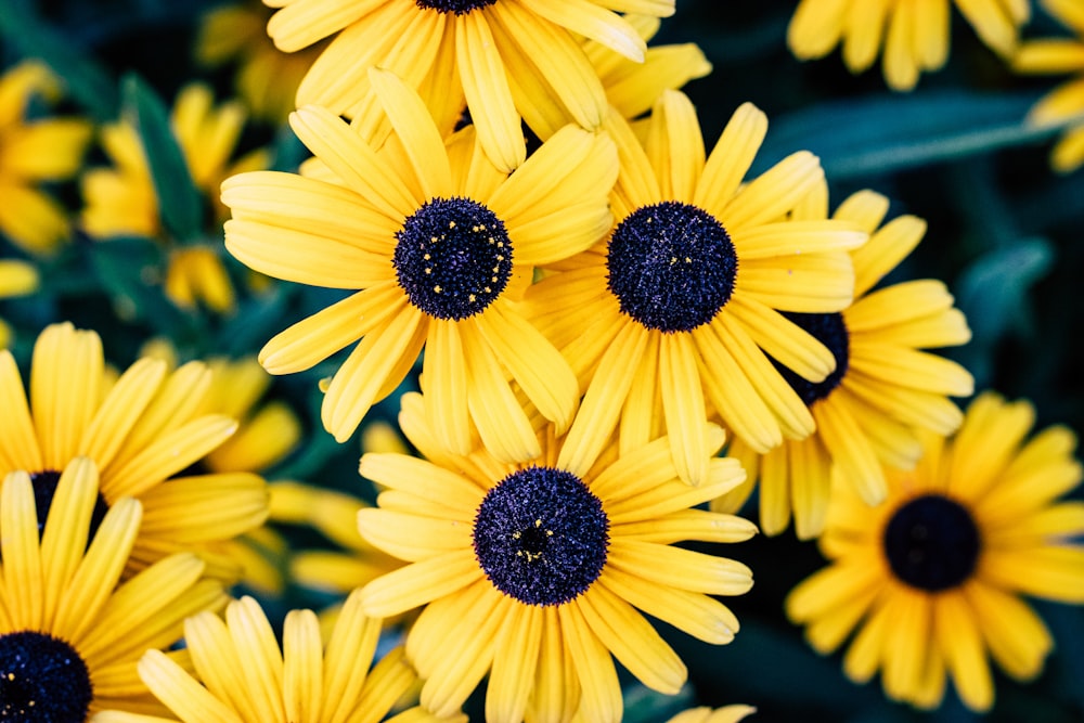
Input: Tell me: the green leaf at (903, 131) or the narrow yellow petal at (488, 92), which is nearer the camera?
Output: the narrow yellow petal
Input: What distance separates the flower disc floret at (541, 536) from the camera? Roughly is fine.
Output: approximately 24 cm
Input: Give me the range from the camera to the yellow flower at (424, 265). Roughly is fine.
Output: approximately 23 cm
